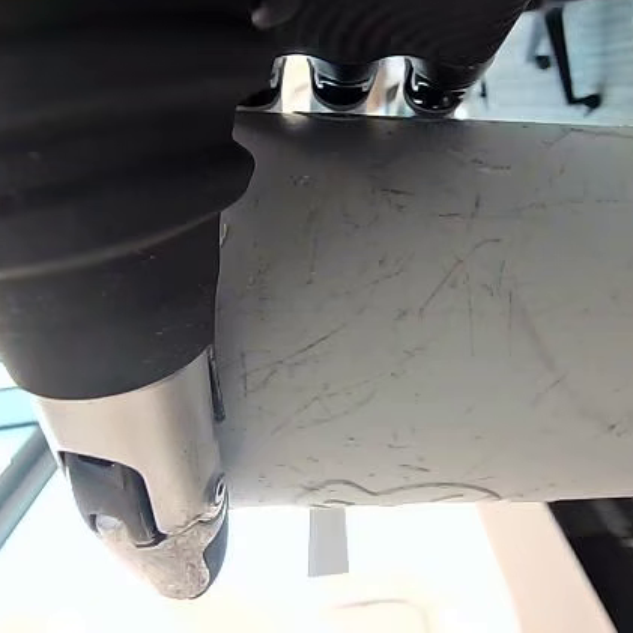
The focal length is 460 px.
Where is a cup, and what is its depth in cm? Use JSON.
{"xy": [489, 319], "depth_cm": 7.6}
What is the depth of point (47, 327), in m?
0.06
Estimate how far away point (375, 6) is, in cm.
6.5
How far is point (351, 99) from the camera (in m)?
0.12
